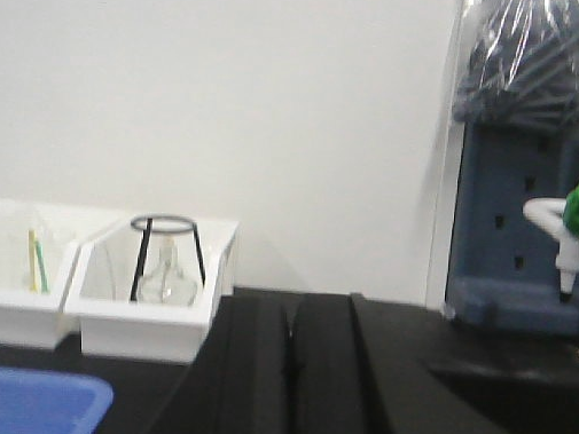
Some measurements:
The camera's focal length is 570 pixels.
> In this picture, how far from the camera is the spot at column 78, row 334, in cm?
Roughly 67.5 centimeters from the viewpoint.
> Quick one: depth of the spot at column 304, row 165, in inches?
I'd say 33.6 inches.
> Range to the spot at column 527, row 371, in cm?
The depth is 67.8 centimeters.
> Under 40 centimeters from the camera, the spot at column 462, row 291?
No
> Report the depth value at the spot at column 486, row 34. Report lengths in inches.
Roughly 29.2 inches from the viewpoint.
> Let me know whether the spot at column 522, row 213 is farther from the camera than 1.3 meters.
No
